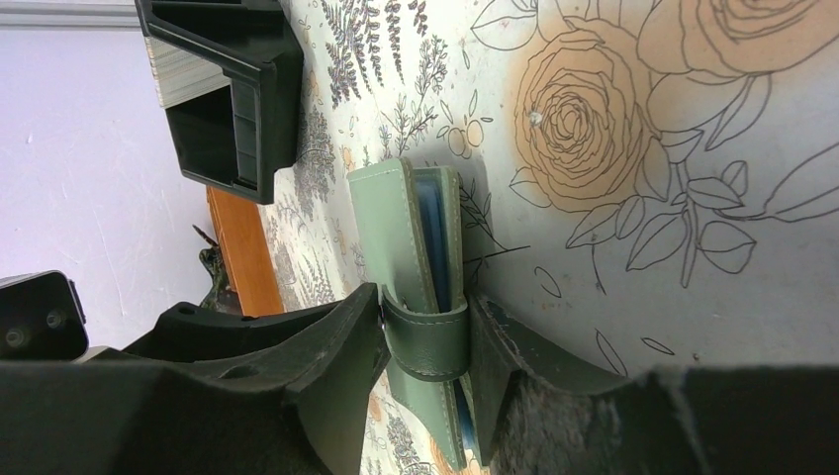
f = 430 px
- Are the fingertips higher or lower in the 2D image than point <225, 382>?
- Higher.
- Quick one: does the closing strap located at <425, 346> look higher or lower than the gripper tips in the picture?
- Lower.
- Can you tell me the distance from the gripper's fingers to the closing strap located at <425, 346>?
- 18 mm.
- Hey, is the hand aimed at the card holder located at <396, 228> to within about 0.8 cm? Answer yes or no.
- No.
